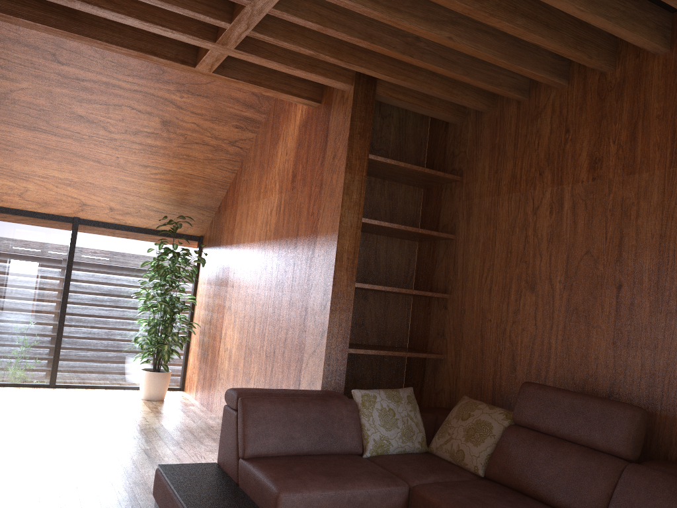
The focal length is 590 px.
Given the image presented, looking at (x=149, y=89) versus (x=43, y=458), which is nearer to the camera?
(x=43, y=458)

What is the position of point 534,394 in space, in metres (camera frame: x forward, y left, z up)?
(2.72, -0.86, -0.64)

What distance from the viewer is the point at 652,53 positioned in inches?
105

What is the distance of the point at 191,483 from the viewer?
2.55m

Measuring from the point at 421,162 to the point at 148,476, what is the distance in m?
2.62

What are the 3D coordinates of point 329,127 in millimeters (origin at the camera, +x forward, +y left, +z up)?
(3614, 114, 797)

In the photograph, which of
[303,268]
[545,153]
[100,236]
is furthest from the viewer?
[100,236]

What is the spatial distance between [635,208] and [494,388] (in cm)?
123

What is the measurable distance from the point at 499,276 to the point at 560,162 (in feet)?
2.33

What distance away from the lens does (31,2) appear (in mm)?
2999

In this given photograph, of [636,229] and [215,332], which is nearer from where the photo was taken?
[636,229]

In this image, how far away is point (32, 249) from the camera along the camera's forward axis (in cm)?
525

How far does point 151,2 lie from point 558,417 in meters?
2.59

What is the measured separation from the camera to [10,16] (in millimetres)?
2960

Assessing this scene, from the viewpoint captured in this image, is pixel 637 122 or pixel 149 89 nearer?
pixel 637 122

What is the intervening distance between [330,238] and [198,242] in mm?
2934

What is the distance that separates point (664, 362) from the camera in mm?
2427

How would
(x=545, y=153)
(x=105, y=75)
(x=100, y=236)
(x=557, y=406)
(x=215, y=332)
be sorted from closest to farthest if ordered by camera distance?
(x=557, y=406) → (x=545, y=153) → (x=105, y=75) → (x=215, y=332) → (x=100, y=236)

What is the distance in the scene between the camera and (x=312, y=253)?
11.8 ft

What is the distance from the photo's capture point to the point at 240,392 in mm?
2816

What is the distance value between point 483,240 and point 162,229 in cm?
347

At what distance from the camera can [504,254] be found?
3.33 metres

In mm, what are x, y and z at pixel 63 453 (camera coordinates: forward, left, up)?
(3399, 1653, -1136)
